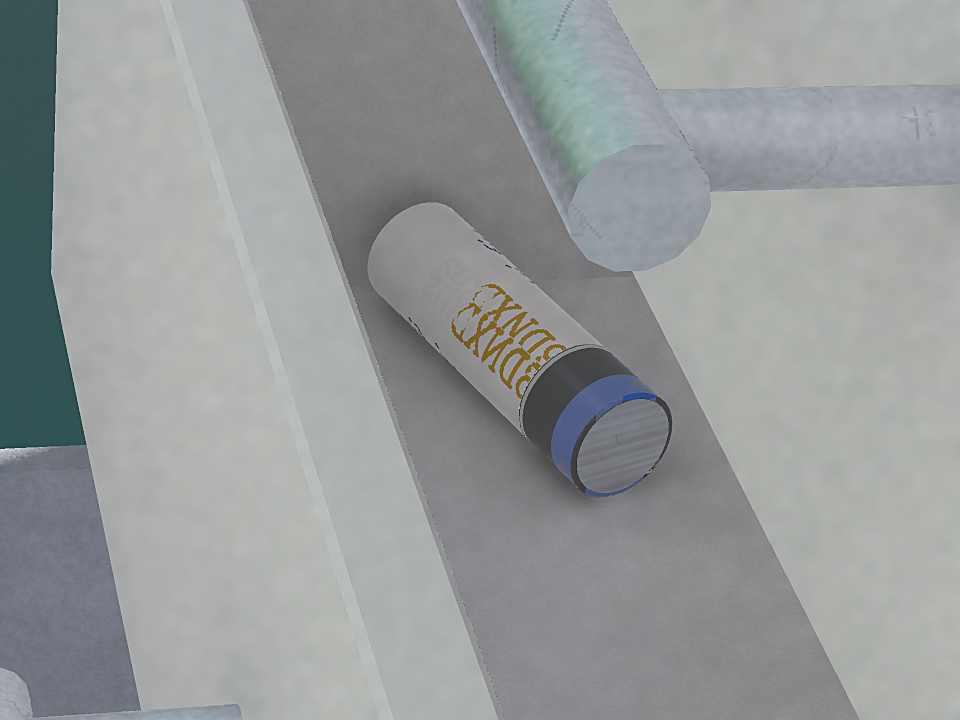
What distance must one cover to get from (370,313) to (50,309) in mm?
445

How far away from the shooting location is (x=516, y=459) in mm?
524

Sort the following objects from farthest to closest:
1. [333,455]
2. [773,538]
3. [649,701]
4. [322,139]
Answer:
[322,139], [649,701], [333,455], [773,538]

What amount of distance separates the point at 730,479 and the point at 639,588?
0.126 feet

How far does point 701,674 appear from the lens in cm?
47.9

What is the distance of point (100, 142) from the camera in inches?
18.91

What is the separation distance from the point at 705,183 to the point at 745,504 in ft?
0.996

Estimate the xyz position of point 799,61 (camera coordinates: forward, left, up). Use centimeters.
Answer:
(27.2, -2.9, 2.7)

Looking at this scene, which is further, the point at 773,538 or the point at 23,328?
the point at 23,328

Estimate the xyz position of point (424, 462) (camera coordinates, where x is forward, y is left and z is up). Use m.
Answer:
(0.521, 0.010, -0.018)

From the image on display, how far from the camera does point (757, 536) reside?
51.2cm

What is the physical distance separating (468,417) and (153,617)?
0.108 metres

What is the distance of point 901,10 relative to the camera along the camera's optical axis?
24.8 cm

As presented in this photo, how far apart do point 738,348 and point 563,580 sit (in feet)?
0.681

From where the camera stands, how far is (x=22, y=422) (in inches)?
39.69

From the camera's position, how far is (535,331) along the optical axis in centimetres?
52.2

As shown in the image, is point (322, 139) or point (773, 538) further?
point (322, 139)

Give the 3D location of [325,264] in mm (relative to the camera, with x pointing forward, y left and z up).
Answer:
(352, 18, 11)

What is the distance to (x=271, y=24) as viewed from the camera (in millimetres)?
533

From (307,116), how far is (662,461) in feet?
0.297

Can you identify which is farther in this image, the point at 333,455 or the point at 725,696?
the point at 725,696

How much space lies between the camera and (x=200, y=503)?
39.1 cm

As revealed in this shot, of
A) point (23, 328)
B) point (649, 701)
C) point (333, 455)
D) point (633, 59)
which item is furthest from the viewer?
point (23, 328)
